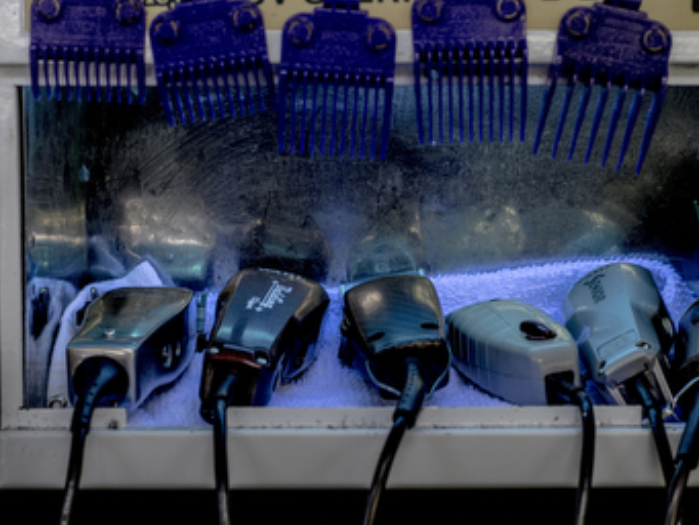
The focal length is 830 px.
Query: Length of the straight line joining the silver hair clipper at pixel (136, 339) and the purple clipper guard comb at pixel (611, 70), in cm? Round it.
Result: About 26 cm.
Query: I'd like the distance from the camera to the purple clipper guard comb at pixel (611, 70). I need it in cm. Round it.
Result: About 39 cm.
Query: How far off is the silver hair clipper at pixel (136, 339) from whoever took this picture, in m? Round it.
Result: About 0.39 m.
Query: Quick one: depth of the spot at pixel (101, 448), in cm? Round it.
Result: About 39 cm.
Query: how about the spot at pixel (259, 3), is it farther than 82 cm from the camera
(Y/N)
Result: N.
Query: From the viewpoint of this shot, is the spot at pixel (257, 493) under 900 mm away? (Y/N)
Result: Y.
